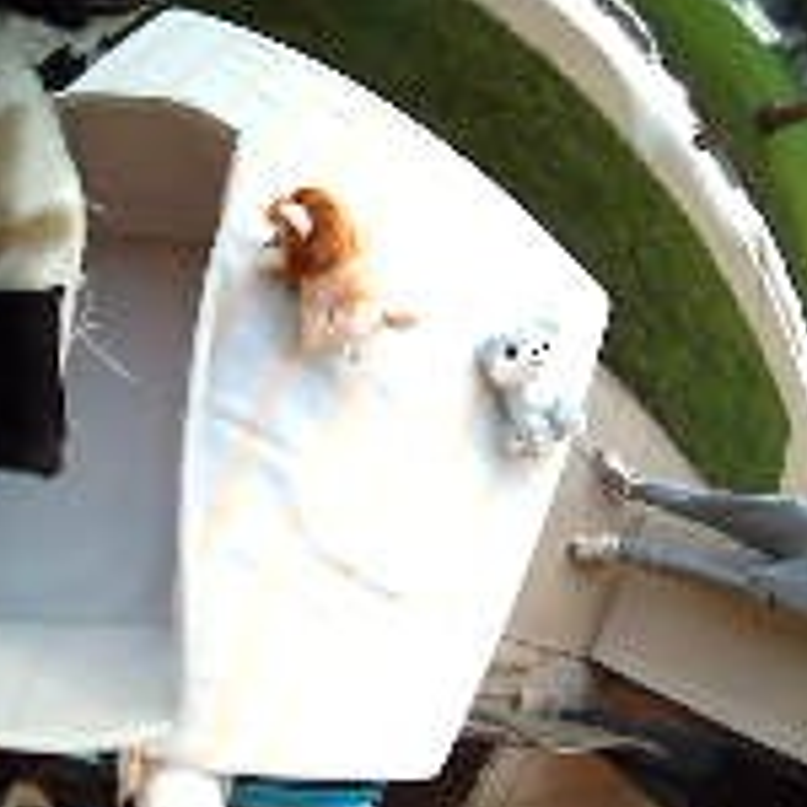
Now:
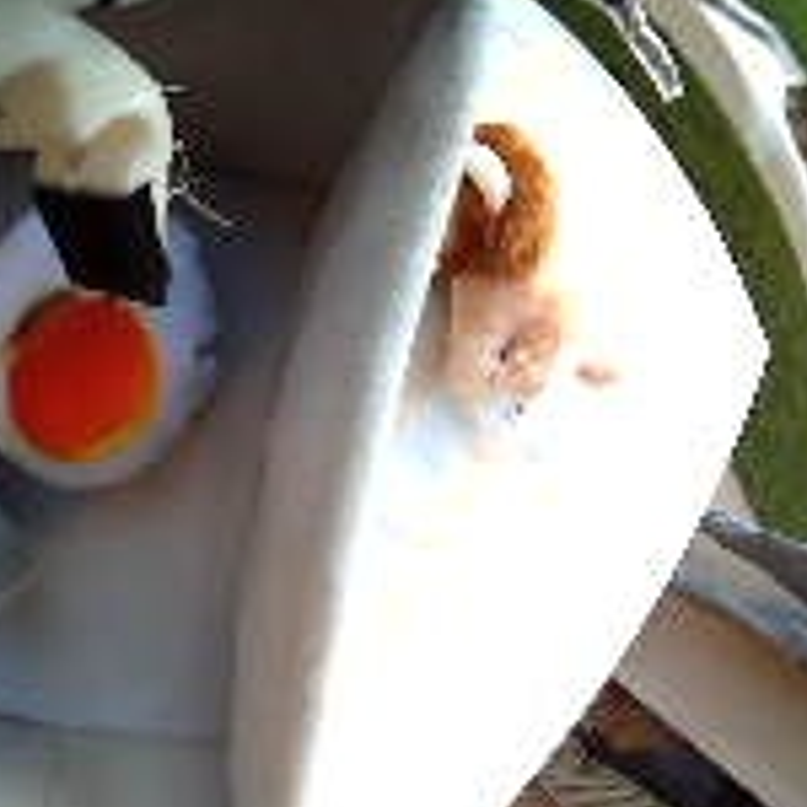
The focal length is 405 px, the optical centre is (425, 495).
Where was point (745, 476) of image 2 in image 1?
[687, 448]
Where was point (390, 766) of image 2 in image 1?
[324, 665]
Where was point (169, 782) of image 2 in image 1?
[135, 642]
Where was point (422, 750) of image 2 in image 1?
[350, 648]
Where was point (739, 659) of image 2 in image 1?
[711, 614]
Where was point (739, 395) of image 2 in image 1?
[582, 339]
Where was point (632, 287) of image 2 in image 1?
[448, 271]
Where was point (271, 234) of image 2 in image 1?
[191, 273]
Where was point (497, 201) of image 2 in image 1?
[304, 232]
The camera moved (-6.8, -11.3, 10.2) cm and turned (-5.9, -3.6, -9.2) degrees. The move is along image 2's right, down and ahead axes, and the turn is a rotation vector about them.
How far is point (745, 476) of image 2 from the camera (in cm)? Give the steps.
In image 1: (687, 448)
Lens distortion: too large to triangulate
Depth by eye ≈ 173.0 cm
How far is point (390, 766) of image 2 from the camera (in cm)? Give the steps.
In image 1: (324, 665)
Lens distortion: too large to triangulate
Depth by eye ≈ 29.7 cm
